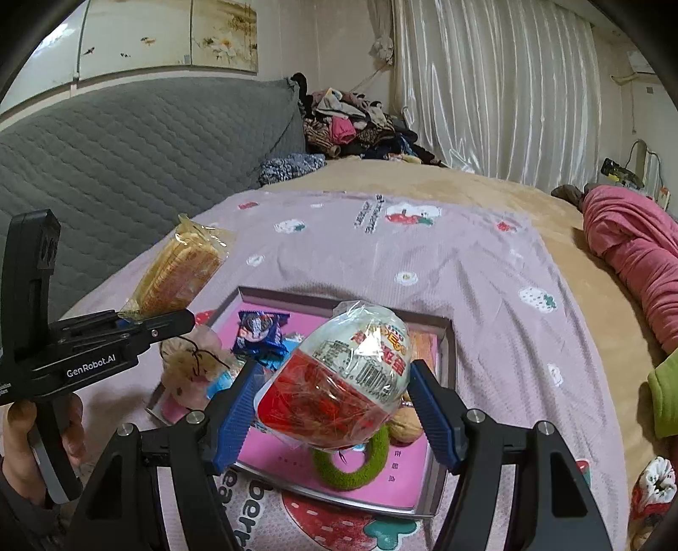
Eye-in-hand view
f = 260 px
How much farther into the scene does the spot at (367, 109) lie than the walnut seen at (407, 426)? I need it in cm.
134.3 centimeters
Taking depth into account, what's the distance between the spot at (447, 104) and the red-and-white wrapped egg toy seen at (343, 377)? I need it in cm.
244.5 centimeters
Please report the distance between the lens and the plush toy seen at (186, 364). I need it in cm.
24.5 centimeters
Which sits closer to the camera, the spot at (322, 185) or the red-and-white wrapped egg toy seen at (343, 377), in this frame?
the red-and-white wrapped egg toy seen at (343, 377)
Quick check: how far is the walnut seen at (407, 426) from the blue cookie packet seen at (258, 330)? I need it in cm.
20.0 centimeters
